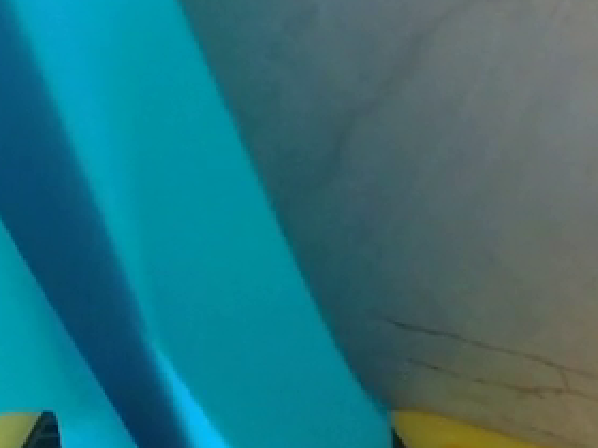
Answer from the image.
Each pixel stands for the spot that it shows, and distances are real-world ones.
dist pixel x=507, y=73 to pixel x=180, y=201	3.1 centimetres
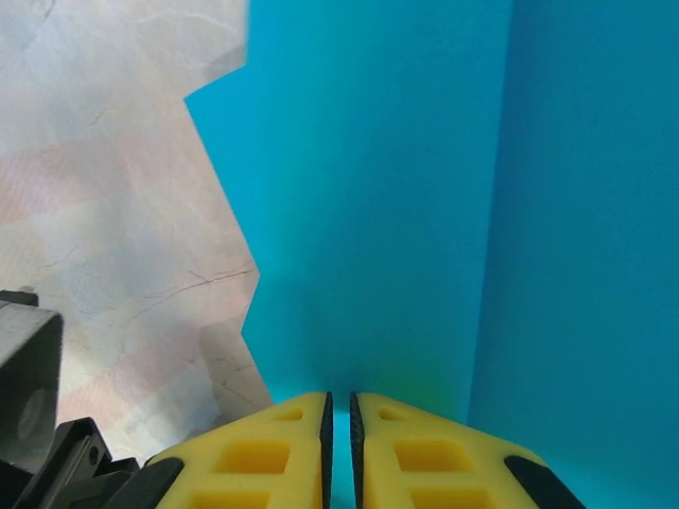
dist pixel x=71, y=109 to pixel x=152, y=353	8.7 centimetres
